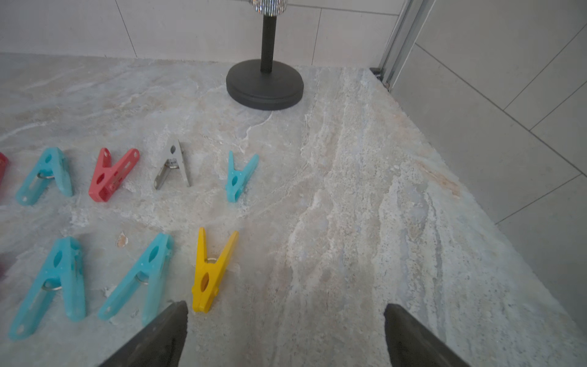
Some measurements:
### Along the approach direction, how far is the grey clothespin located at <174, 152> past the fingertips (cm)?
14.2 centimetres

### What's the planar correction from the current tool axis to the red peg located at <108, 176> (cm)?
left by 15.2 centimetres; up by 2.1 centimetres

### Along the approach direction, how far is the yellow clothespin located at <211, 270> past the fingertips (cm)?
4.0 centimetres

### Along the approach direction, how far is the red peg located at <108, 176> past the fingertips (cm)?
10.0 centimetres

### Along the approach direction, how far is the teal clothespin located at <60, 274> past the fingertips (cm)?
3.2 centimetres

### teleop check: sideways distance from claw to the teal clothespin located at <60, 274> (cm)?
left by 14.4 centimetres

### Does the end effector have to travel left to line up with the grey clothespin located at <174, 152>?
yes

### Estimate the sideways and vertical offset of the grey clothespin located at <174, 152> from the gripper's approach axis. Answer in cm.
left by 11.5 centimetres; up by 2.9 centimetres

